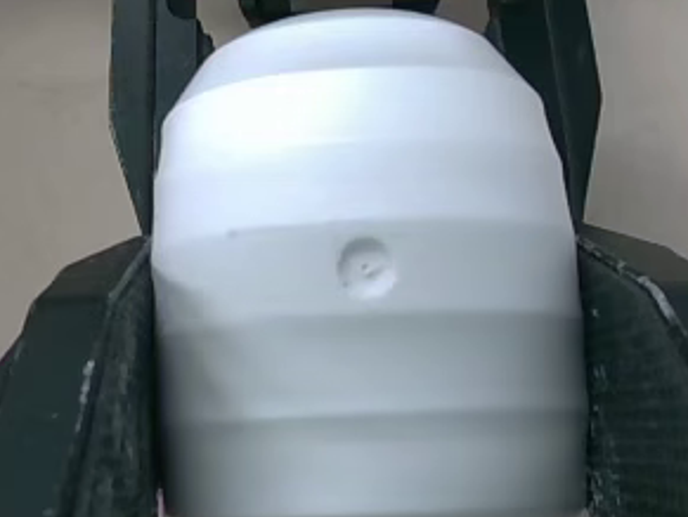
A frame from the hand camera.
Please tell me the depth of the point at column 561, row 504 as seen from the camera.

9 centimeters, roughly.

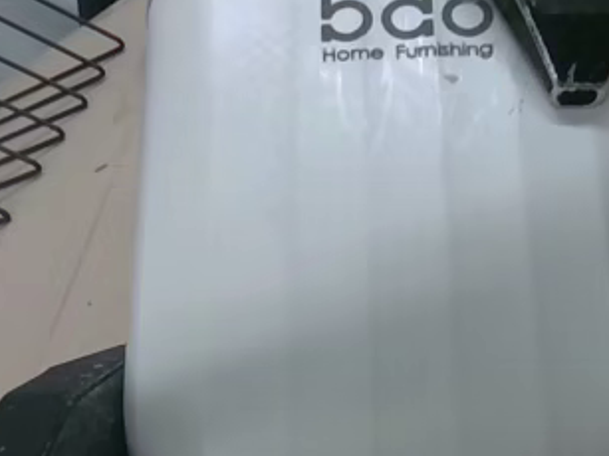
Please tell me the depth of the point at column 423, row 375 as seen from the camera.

7 centimeters, roughly.

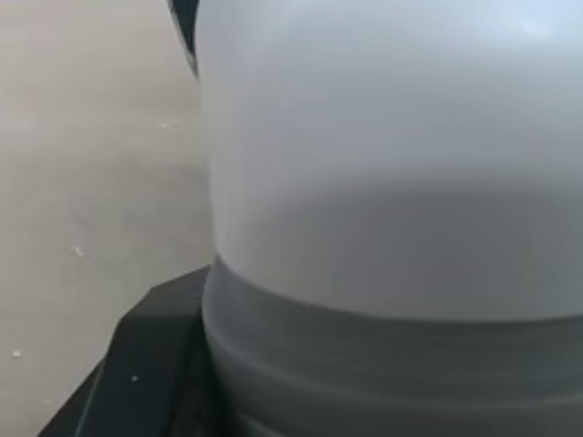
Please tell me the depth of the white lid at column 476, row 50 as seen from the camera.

5 centimeters, roughly.

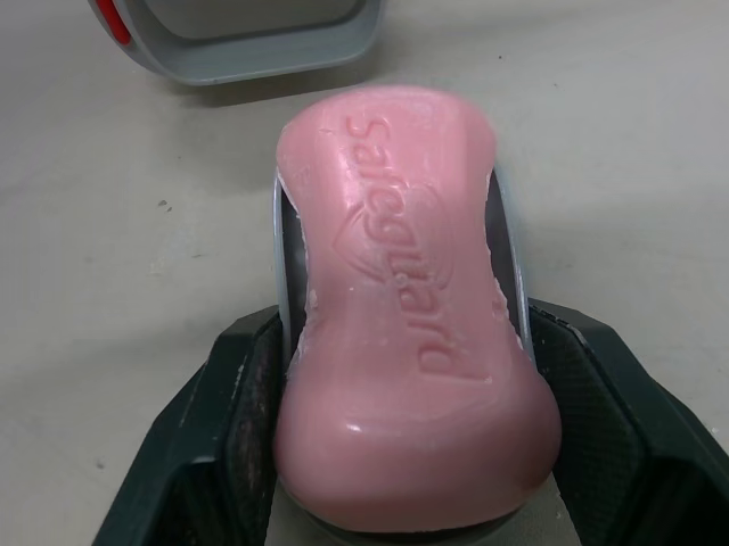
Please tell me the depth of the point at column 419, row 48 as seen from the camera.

14 centimeters, roughly.

